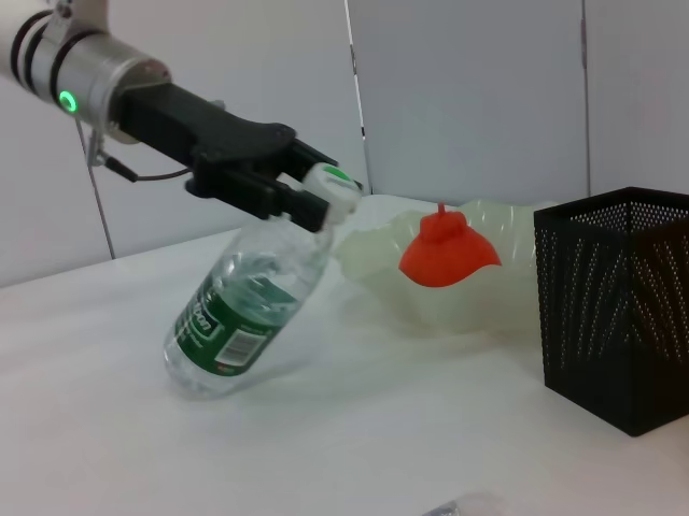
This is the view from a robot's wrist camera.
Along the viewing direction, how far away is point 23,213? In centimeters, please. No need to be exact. 81 cm.
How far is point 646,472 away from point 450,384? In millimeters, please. 132 mm.
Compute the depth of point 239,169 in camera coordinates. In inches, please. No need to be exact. 14 in.
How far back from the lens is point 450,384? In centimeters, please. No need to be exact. 41 cm.
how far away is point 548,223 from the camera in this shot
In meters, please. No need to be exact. 0.36 m.
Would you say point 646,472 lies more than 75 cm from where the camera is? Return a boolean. False
